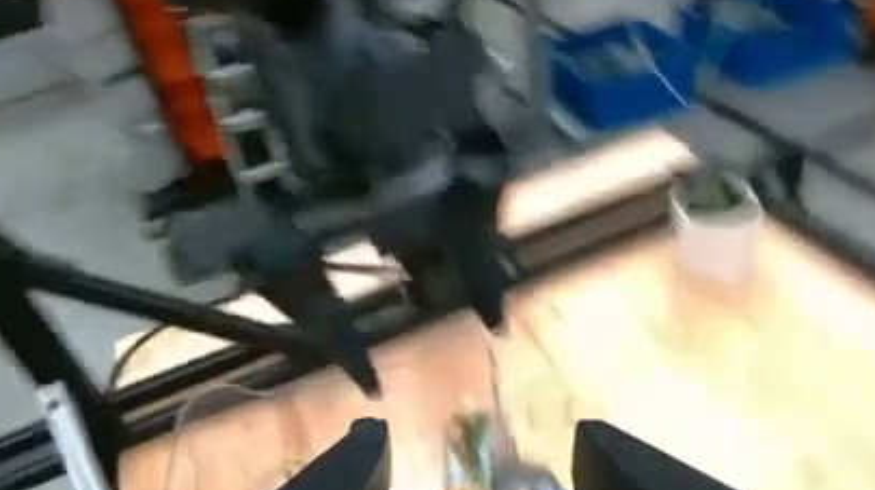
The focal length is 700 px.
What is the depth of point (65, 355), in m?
0.613
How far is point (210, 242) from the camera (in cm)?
26.8
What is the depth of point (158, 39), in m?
2.219
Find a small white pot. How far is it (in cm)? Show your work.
Location: (718, 236)
Opposite edges: (678, 236), (759, 227)
Size in the image = sqrt((759 - 678)**2 + (236 - 227)**2) = 81 px
Real size ~ 7.3 cm
Distance from the camera = focal length * real size / size in the image = 700 * 7.3 / 81 = 63.1 cm
